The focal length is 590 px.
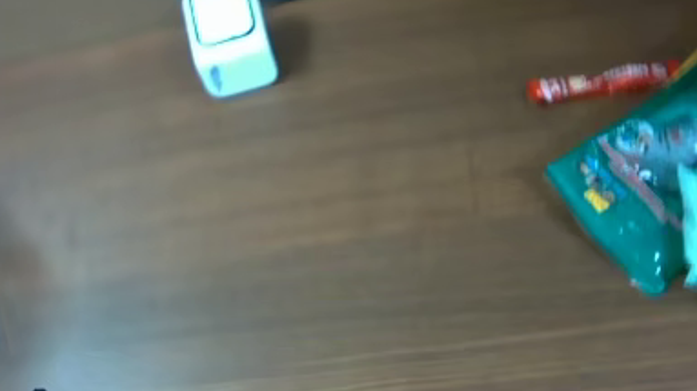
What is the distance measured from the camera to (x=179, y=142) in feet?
2.288

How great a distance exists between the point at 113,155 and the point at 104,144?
2.5cm

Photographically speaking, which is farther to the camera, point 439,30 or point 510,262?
point 439,30

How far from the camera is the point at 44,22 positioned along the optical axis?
801mm

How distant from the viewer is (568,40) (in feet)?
2.221

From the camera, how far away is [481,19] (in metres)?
0.724

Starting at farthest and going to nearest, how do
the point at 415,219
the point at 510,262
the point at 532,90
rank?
the point at 532,90 > the point at 415,219 > the point at 510,262

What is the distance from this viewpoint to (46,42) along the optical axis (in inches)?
32.56

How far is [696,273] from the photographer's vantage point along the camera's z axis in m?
0.471

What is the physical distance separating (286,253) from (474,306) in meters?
0.188

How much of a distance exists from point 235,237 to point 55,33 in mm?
448

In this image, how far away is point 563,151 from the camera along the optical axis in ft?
1.952

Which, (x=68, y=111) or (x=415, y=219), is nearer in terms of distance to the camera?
(x=415, y=219)

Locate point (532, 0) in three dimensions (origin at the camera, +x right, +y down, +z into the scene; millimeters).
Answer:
(223, -237, 724)

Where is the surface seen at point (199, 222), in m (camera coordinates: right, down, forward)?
(-0.159, 0.029, 0.625)

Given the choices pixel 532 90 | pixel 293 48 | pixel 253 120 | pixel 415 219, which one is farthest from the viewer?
pixel 293 48

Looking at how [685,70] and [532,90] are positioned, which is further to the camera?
[532,90]

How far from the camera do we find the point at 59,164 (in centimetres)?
71.4

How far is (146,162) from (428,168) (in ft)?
1.073

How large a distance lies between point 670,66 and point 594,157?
18.2 cm

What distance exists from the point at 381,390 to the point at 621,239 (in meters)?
0.242

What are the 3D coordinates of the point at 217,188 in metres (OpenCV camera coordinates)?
(-0.144, -0.008, 0.647)

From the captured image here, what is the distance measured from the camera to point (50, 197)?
68.5 centimetres
